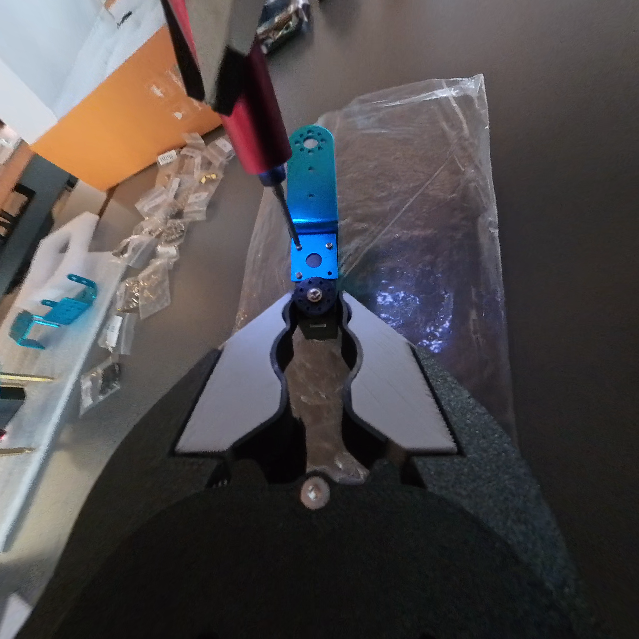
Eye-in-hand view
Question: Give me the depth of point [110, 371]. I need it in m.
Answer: 0.257

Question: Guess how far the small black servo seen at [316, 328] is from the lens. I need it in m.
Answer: 0.137

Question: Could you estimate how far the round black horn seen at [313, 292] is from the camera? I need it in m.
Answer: 0.126

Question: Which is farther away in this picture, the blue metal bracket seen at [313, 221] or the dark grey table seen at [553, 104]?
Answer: dark grey table

